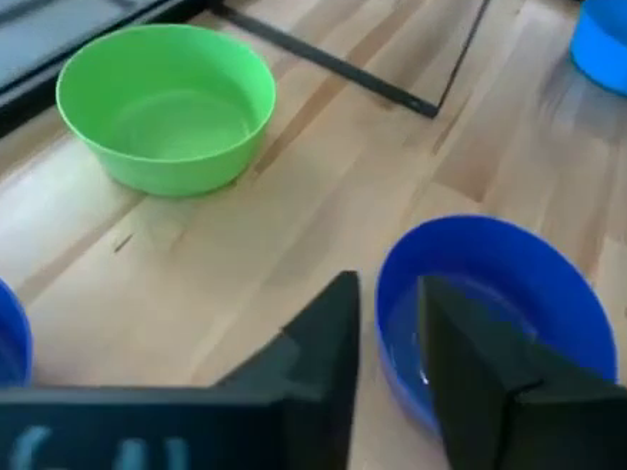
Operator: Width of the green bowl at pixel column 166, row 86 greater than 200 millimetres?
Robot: no
